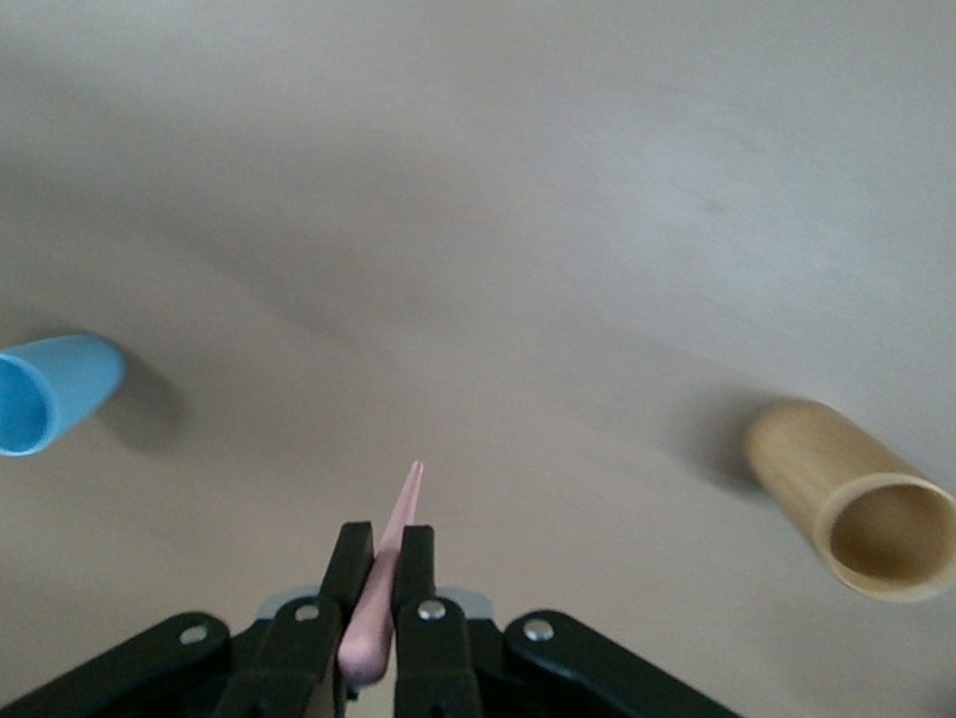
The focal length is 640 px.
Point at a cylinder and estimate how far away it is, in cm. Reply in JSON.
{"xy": [873, 518], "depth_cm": 43.3}
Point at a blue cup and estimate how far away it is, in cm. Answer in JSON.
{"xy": [19, 395], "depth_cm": 50.9}
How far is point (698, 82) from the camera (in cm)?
44.2
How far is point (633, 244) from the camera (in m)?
0.473
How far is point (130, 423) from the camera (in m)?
0.571
